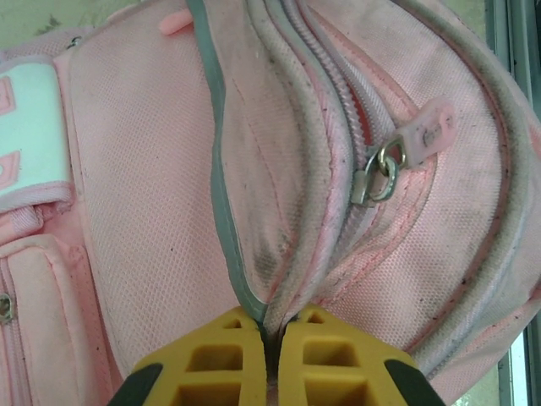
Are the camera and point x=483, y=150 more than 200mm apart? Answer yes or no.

no

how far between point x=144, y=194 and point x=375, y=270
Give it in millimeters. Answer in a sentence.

I get 96mm.

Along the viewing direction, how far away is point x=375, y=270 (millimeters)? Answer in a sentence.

I'd say 95mm.

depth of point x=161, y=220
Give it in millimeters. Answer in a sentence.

It's 133mm away.

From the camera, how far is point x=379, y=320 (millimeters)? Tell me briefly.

Depth: 92mm.

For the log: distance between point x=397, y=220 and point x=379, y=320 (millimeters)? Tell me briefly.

Somewhere around 29mm.

